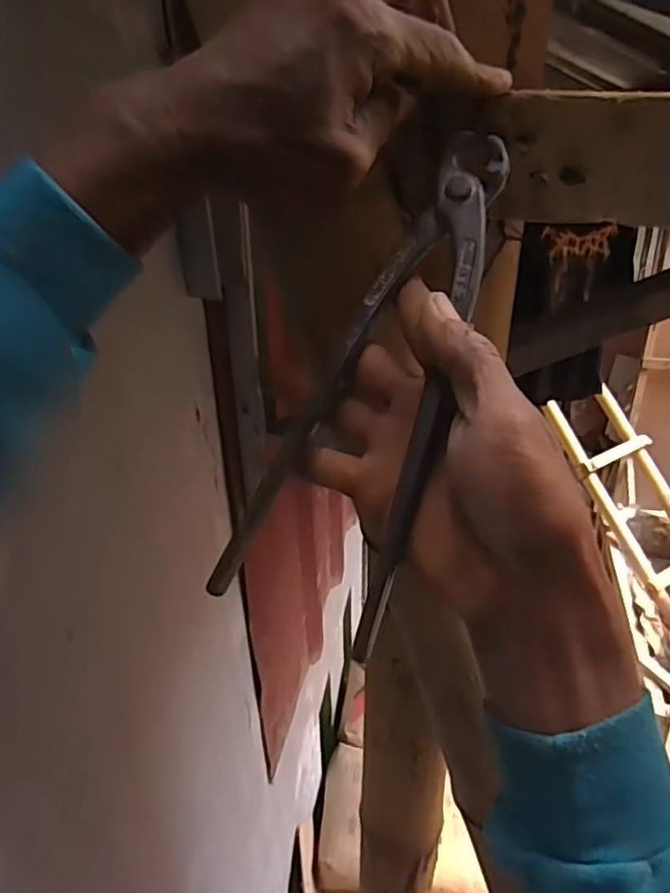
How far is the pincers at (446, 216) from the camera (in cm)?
26.2
